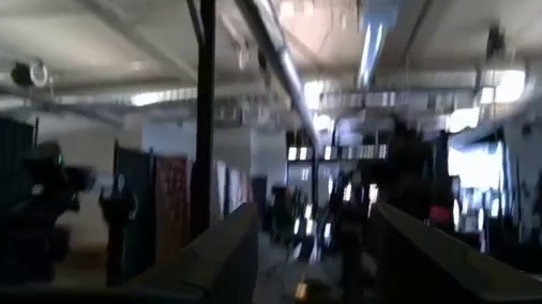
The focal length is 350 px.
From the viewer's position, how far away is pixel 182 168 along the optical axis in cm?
443.9

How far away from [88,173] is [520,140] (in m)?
5.381

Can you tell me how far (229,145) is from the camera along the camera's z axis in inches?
217.59

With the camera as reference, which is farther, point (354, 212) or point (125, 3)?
point (125, 3)

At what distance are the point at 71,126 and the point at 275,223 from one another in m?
3.114

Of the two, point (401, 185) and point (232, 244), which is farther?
point (401, 185)

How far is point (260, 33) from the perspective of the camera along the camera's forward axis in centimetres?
227.1

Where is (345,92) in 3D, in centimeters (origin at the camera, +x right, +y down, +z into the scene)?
(100.4, -80.0, 468.3)

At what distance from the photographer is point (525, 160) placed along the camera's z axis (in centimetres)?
449.3

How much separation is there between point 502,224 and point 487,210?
0.245 m

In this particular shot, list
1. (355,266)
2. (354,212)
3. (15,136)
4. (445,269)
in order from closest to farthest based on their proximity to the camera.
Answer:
1. (445,269)
2. (354,212)
3. (355,266)
4. (15,136)

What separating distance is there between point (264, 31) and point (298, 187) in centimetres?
316.5

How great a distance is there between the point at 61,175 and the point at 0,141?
6.358 ft

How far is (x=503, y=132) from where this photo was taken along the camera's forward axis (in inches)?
184.01

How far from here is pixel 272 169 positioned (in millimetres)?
5285

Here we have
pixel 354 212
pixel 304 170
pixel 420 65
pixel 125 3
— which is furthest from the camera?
pixel 304 170

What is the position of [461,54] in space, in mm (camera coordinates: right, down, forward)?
(2303, -1188, 4135)

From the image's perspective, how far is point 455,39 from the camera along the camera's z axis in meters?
3.780

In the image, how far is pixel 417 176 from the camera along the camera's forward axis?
0.458 m

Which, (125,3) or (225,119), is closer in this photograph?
(125,3)

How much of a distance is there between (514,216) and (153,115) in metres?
5.150

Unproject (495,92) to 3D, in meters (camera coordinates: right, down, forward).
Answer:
(2.856, -0.758, 4.317)

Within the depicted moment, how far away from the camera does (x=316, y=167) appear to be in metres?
5.028
